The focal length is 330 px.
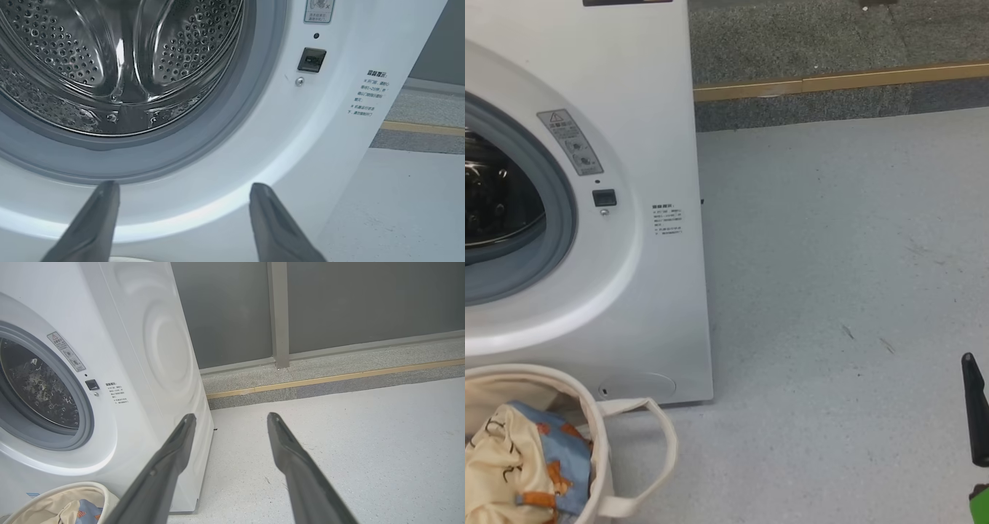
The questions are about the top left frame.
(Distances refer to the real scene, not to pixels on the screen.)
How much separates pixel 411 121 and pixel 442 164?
0.197m

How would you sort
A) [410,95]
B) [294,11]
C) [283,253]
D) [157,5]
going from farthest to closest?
[410,95]
[157,5]
[294,11]
[283,253]

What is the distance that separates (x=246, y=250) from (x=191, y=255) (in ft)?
0.256

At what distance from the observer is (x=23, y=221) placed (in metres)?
0.359

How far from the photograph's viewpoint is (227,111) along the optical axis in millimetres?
347

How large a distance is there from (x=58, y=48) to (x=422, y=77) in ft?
5.011

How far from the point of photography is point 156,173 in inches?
14.59

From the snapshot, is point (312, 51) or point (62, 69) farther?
point (62, 69)

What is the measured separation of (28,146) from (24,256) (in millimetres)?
150

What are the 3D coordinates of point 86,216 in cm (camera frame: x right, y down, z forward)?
(-4.2, 2.5, 9.0)

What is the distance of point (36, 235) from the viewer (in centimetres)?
36.1

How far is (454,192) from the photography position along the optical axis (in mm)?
1149

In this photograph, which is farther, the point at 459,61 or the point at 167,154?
the point at 459,61

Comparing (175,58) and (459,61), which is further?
(459,61)

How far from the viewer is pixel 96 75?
662mm

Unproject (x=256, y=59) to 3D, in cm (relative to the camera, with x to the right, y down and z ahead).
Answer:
(2.2, -6.7, 32.1)

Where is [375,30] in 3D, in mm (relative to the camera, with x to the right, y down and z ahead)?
(127, -89, 311)

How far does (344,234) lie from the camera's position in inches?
33.92

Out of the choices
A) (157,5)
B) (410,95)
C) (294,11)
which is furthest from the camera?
(410,95)

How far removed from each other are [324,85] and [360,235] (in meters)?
0.654

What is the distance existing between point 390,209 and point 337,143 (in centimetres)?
74.4

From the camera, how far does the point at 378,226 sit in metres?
0.918

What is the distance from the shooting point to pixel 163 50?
0.655m
